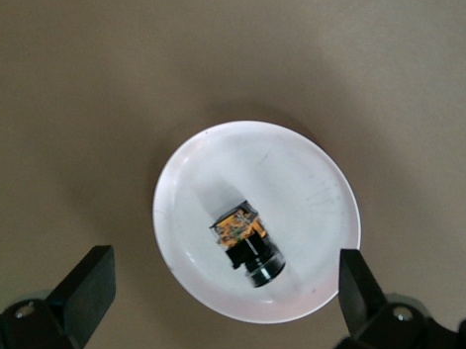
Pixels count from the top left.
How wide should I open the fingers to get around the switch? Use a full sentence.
The width of the switch is 3.9 cm.
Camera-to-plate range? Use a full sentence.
Measured from the camera, the plate is 33.4 cm away.
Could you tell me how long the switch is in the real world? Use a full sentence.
The estimate for the length of the switch is 6.8 cm.
